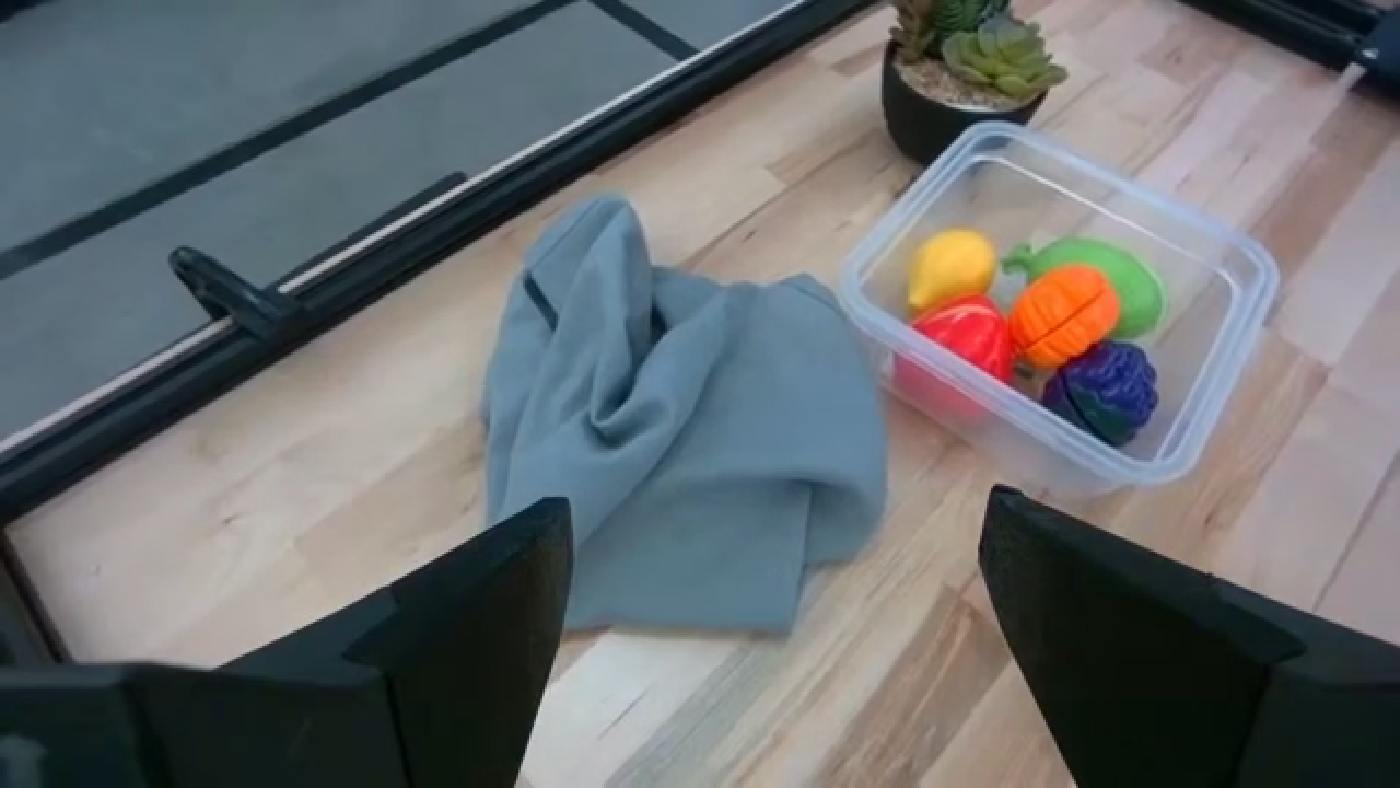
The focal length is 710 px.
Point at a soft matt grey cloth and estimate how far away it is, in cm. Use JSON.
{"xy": [681, 427], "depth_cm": 29.5}
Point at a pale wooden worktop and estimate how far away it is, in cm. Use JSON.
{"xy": [265, 504], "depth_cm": 33.0}
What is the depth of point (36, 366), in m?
1.309
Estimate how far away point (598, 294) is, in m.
0.312
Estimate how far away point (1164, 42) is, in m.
0.563
